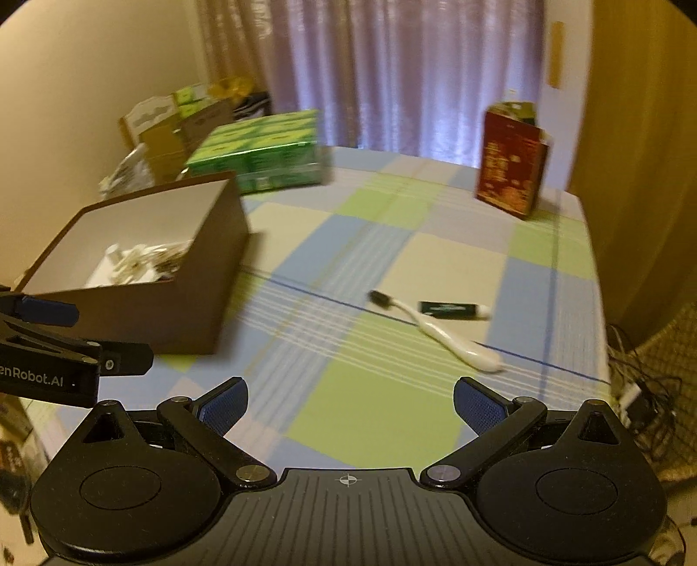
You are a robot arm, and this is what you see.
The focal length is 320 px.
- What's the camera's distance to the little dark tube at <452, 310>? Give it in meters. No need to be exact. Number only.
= 0.36
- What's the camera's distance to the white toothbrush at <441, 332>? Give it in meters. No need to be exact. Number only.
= 0.34
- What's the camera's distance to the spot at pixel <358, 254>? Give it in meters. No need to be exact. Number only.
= 0.45
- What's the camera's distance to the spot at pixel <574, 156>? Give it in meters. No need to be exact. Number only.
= 0.49
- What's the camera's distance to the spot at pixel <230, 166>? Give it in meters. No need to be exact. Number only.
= 0.55
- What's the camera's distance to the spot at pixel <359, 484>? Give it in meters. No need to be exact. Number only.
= 0.06
